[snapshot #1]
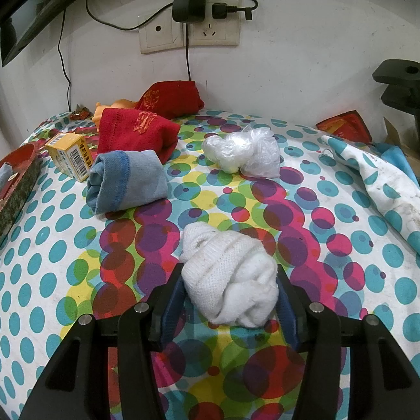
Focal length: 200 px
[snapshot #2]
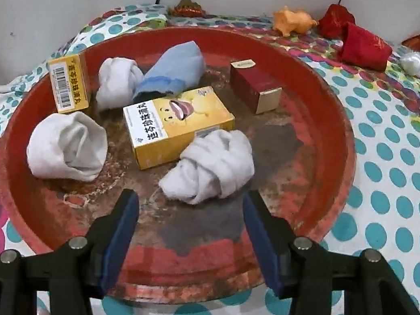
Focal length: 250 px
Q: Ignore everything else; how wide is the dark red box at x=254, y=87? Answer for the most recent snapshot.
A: I'd put it at 4.0 centimeters.
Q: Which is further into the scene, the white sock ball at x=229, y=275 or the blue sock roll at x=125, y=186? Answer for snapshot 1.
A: The blue sock roll is more distant.
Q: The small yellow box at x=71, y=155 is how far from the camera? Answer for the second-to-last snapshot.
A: It's about 16.4 centimeters away.
